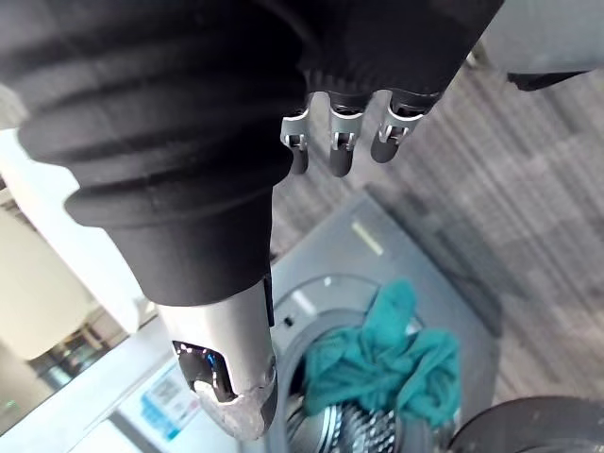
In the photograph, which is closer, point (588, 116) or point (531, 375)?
point (588, 116)

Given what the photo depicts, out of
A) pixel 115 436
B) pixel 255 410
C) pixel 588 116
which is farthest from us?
pixel 588 116

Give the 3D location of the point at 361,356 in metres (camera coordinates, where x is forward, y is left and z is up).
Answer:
(0.550, -0.129, -0.229)

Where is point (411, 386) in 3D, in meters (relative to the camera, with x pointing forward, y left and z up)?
(0.525, -0.215, -0.274)

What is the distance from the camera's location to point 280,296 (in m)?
0.491

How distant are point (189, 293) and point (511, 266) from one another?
76.0 cm

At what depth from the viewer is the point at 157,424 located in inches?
13.07

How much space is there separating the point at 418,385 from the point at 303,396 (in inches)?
8.39

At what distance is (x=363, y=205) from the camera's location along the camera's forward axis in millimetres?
716

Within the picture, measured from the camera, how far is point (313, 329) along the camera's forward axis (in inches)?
19.48

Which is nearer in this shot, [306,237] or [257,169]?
[257,169]

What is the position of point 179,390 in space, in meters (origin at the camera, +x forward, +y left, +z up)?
(0.359, 0.144, -0.192)

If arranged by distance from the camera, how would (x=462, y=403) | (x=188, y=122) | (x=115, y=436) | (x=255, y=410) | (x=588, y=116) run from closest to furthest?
(x=188, y=122) → (x=255, y=410) → (x=115, y=436) → (x=588, y=116) → (x=462, y=403)

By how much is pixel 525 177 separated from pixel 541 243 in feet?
0.475

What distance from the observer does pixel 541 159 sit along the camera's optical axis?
1.648 feet

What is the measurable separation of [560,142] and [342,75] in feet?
1.971

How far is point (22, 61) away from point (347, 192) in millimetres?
756

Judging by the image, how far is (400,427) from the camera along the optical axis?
0.531m

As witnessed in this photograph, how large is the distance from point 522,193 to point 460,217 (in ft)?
0.389

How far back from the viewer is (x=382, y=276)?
63.6 cm

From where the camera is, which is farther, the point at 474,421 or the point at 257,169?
the point at 474,421

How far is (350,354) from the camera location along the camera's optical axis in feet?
1.792

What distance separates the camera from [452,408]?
0.518m
